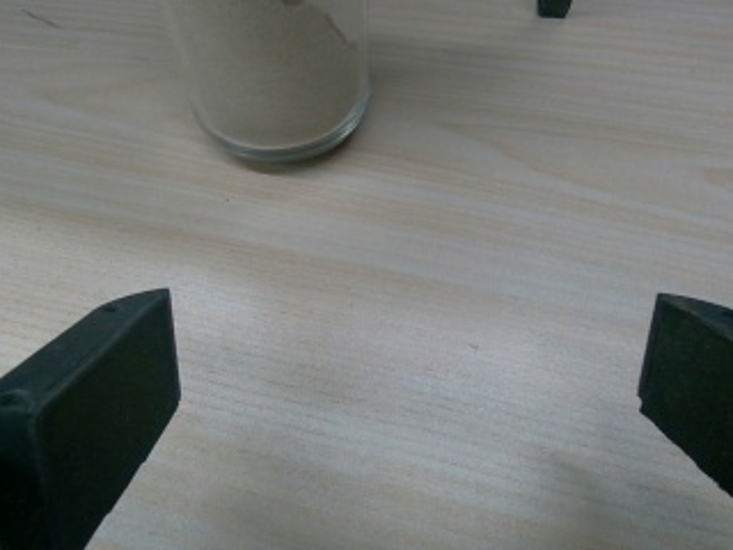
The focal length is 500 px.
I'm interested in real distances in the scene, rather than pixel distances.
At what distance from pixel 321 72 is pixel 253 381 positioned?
5.16 inches

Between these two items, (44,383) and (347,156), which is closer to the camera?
(44,383)

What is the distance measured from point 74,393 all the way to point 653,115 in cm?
28.7

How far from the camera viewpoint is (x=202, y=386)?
0.590ft

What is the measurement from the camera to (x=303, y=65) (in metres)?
0.205

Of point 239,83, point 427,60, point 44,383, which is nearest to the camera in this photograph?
point 44,383

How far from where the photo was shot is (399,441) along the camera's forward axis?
167 mm

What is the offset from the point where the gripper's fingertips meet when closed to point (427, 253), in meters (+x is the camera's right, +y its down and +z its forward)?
(0.018, -0.016, 0.101)

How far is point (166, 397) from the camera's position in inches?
3.52

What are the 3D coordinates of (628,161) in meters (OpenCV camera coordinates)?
(0.127, -0.055, 0.240)

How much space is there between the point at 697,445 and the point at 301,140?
0.194 metres

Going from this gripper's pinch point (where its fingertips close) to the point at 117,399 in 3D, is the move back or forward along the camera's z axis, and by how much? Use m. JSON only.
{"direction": "back", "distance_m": 0.040}

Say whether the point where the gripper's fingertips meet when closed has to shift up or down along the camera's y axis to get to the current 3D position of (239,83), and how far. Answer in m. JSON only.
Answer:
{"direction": "up", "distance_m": 0.087}

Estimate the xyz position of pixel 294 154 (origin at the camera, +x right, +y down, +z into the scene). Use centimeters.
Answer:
(-3.4, -5.7, 23.6)

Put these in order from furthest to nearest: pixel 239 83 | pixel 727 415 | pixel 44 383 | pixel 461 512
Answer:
pixel 239 83 → pixel 461 512 → pixel 727 415 → pixel 44 383

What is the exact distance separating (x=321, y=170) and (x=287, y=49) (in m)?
0.060

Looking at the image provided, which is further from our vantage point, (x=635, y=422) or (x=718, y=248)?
(x=718, y=248)

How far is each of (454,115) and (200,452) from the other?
0.202 metres

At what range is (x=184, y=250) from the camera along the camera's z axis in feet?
0.709

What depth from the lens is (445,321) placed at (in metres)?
0.194

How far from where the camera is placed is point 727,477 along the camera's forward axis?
0.268 feet

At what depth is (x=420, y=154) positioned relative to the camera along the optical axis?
0.247 m

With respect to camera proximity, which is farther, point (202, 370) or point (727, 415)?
point (202, 370)

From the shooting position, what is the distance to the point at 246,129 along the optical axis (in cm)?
22.7

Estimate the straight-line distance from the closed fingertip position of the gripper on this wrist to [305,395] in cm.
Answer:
8.0

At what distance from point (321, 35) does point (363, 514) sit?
17.8 centimetres

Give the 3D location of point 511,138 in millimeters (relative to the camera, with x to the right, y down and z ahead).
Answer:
(74, -69, 252)
